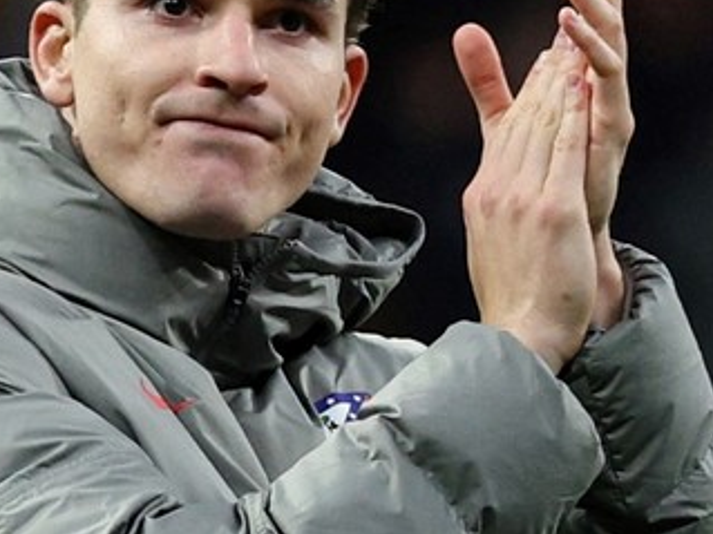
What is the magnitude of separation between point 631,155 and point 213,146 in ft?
38.2

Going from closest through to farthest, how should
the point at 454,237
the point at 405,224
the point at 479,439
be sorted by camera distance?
the point at 479,439 < the point at 405,224 < the point at 454,237

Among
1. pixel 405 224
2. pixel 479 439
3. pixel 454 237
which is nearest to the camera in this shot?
pixel 479 439

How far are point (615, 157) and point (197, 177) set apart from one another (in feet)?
1.17

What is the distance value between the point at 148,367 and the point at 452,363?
1.52 feet

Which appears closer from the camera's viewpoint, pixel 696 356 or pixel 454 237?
pixel 696 356

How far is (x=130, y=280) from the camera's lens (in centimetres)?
558

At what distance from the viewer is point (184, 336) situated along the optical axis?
566 centimetres

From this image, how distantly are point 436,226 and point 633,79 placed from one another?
5.89ft

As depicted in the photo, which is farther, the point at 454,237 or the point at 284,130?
the point at 454,237

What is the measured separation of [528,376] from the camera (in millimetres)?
5172

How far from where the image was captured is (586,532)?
18.6 ft

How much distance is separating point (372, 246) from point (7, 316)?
2.46 ft

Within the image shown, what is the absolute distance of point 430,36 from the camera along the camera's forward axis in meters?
17.4

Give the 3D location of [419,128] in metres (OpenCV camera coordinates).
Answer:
(0.15, -0.34, 16.16)

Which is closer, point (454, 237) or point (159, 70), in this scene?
point (159, 70)

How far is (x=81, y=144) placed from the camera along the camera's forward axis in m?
5.75

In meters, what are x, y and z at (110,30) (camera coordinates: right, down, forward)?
(-0.21, -0.21, 5.75)

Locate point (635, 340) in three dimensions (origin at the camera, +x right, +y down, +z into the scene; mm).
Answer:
(237, 63, 5594)

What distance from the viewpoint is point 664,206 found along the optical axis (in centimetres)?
1679

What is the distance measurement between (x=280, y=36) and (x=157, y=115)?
18 centimetres

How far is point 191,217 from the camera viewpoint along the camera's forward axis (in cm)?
563

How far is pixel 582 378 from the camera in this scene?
554 cm
